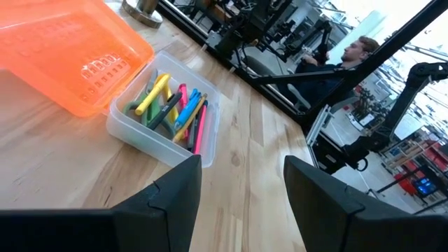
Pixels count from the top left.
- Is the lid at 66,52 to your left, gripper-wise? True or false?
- true
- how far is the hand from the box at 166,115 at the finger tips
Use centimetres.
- approximately 22 centimeters
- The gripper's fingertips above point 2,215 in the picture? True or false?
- true
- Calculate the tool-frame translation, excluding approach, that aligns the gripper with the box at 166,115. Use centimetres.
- 9 centimeters left and 3 centimeters down
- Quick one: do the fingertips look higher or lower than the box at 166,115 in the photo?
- lower
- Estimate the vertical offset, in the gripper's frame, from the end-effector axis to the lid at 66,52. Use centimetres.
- 5 centimeters up
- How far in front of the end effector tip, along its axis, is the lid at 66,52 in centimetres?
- approximately 20 centimeters
